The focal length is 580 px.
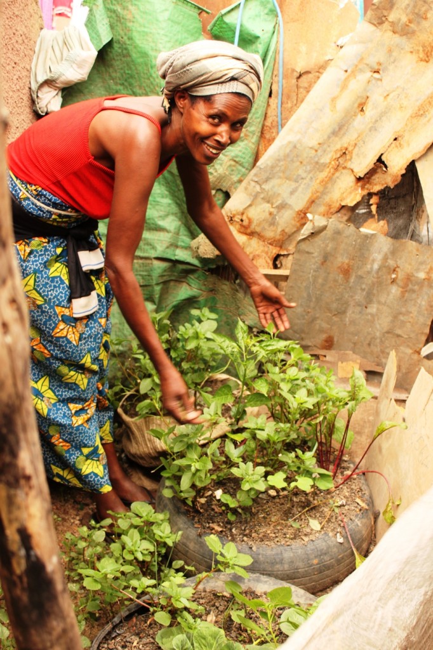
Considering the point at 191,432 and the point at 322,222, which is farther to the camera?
the point at 322,222

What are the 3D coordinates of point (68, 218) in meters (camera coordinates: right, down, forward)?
(-0.57, -0.41, 2.22)

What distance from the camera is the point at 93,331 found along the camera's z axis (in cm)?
239

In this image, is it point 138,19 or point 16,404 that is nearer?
point 16,404

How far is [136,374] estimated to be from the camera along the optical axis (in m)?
3.09

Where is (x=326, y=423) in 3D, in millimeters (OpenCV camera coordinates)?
(479, 426, 2510)

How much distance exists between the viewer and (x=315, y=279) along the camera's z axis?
3.19 metres

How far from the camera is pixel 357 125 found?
10.1 ft

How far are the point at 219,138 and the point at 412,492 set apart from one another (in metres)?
1.52

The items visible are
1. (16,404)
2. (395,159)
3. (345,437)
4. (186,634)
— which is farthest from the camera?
(395,159)

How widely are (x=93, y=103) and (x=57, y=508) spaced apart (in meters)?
1.86

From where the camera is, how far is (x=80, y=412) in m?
2.49

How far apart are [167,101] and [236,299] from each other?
59.5 inches

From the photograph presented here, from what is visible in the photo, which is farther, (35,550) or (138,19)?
(138,19)

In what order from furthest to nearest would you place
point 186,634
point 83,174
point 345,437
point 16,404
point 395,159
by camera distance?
point 395,159
point 345,437
point 83,174
point 186,634
point 16,404

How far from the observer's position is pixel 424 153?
10.0 feet

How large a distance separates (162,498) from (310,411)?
0.74m

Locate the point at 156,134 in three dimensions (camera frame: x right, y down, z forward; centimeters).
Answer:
(-20, -64, 193)

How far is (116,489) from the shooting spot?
2902 mm

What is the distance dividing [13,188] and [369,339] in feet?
6.50

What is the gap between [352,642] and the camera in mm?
1120

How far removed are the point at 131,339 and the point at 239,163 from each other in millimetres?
1204

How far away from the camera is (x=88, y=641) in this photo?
184 centimetres
